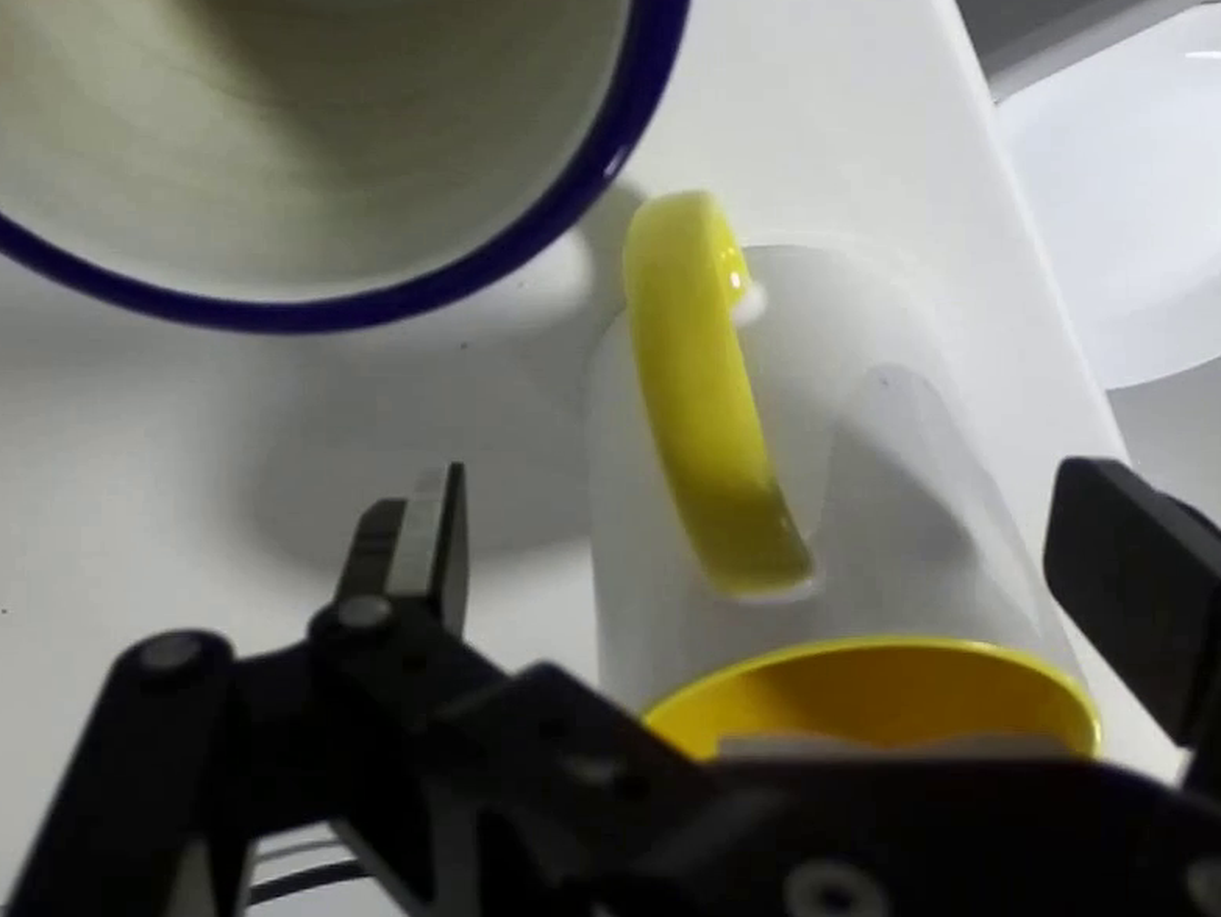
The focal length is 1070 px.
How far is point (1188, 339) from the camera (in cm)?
48.5
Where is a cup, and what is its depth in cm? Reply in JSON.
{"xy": [242, 41], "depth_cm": 17.6}
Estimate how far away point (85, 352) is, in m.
0.244
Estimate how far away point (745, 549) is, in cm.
15.8
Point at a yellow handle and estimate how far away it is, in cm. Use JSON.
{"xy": [686, 280], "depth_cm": 16.9}
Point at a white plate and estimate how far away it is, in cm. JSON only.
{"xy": [1207, 150], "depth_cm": 43.2}
